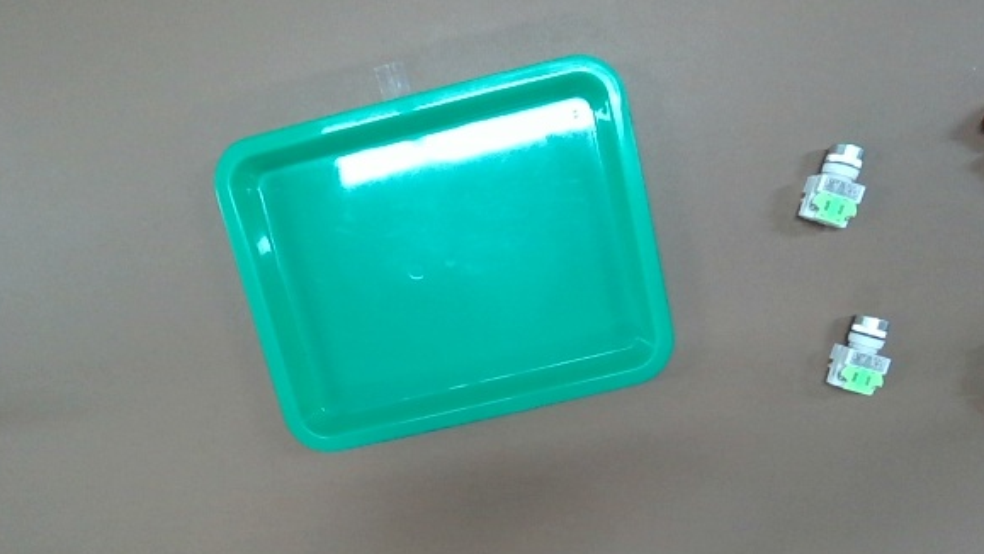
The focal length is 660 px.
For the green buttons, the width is 4.3 cm.
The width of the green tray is 32.7 cm.
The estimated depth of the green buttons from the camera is 52.0 cm.
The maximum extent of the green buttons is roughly 6.5 cm.
